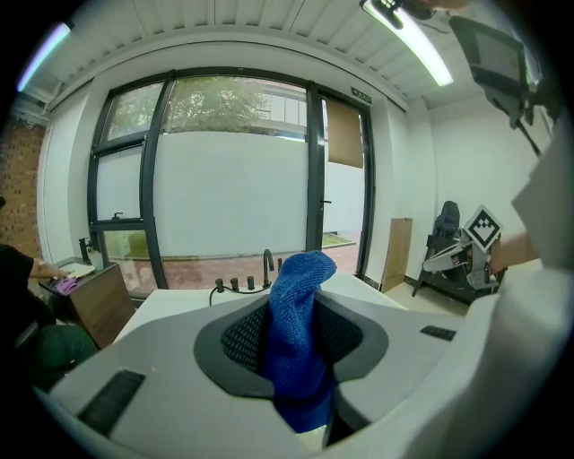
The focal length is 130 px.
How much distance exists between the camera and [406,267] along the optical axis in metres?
1.690

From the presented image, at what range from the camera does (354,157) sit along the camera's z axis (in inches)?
57.68

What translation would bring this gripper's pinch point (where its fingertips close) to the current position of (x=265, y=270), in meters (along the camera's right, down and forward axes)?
(-0.154, 0.211, 0.725)

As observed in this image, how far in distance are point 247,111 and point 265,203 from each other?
37.34 inches

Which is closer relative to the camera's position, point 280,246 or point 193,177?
point 193,177

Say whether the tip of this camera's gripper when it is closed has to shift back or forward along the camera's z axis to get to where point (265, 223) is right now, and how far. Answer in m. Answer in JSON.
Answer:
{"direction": "forward", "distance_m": 1.182}

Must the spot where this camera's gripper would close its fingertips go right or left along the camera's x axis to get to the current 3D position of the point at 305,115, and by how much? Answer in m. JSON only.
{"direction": "right", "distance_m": 0.181}

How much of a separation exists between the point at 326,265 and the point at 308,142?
1.515m

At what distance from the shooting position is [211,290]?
2.435 feet

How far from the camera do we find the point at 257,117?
3.561 ft

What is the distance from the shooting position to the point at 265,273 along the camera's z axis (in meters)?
0.839

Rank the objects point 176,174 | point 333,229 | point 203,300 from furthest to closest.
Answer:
point 333,229 > point 176,174 > point 203,300

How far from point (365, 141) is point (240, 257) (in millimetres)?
2093

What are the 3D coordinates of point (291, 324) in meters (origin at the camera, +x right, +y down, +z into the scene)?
(0.003, 0.066, 0.083)

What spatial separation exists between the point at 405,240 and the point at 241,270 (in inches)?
86.09

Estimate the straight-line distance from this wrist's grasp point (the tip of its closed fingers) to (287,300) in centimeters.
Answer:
2.5

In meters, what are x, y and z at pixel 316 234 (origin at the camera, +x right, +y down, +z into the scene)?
(0.303, 0.060, 1.437)

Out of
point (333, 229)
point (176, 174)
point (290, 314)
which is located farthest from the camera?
point (333, 229)

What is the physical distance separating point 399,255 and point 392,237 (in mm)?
405

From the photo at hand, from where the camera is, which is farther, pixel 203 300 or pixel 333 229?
pixel 333 229

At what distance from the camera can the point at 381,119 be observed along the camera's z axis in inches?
49.81

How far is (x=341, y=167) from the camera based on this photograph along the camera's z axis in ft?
4.684

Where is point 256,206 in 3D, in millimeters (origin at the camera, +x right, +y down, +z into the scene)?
(-291, -209, 1240)

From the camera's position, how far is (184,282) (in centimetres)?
112.8

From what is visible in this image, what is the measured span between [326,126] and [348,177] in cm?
64.3

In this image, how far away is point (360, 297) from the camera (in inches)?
30.13

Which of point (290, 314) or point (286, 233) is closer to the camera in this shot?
point (290, 314)
